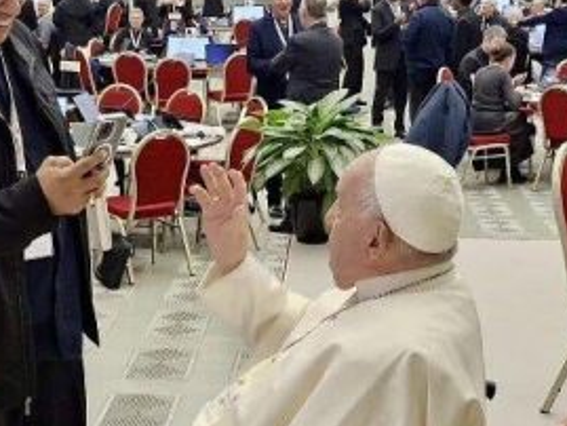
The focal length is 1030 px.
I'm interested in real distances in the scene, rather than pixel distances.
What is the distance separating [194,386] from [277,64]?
4.07m

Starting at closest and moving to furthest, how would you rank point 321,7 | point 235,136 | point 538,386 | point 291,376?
point 291,376
point 538,386
point 235,136
point 321,7

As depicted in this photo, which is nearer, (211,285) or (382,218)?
(382,218)

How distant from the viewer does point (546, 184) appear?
873 cm

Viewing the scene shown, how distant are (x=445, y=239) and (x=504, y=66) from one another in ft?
22.9

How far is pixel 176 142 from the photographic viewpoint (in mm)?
6110

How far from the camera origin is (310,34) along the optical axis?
313 inches

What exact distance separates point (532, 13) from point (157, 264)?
7.28 metres

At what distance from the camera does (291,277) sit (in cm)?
619

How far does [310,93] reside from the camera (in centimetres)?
801

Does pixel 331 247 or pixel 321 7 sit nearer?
pixel 331 247

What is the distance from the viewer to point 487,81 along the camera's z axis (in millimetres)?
8454

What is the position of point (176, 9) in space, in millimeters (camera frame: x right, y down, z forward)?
(-1577, -3028, 15371)

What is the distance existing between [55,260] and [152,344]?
2.83 m

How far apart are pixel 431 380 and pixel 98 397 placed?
3040 millimetres

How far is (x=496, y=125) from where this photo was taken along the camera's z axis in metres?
8.33

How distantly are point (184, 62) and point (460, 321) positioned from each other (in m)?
8.33

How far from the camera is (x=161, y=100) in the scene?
32.3 ft

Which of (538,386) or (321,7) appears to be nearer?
(538,386)

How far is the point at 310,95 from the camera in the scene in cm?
802

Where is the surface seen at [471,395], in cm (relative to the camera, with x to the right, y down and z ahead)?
(32, 31, 176)

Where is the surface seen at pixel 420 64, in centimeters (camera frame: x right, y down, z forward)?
(132, -143, 975)

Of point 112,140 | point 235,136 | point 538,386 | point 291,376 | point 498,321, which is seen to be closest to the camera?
point 291,376
